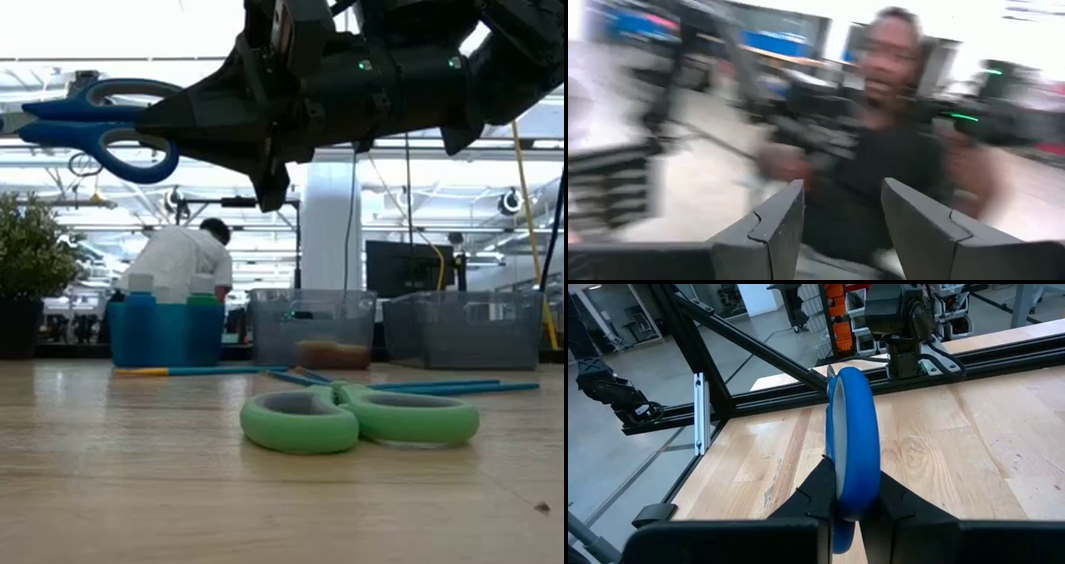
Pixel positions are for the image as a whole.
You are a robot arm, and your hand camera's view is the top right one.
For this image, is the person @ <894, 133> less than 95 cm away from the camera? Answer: Yes
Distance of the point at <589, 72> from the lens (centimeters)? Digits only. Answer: 354
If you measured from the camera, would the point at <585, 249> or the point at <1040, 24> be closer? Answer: point at <585, 249>
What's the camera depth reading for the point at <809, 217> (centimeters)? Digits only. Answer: 72
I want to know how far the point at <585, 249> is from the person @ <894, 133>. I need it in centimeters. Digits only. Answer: 67
